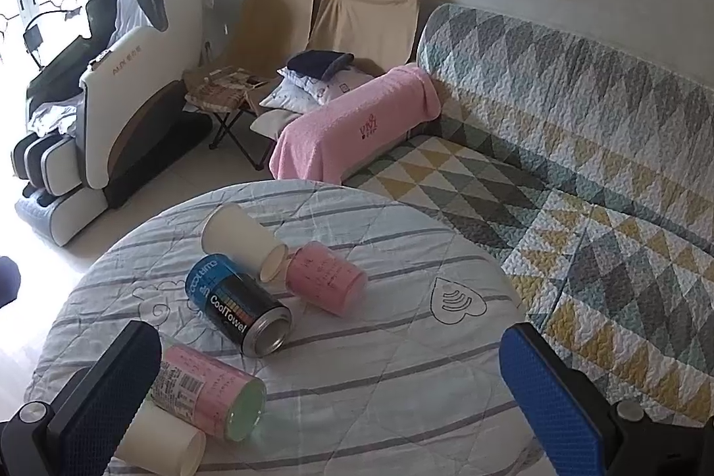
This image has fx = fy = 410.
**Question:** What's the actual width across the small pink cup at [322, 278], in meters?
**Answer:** 0.079 m

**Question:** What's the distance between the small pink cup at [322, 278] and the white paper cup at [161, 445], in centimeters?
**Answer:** 22.4 cm

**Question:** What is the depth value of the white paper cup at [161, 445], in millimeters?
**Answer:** 271 mm

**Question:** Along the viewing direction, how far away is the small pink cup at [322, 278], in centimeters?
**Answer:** 40.8 cm

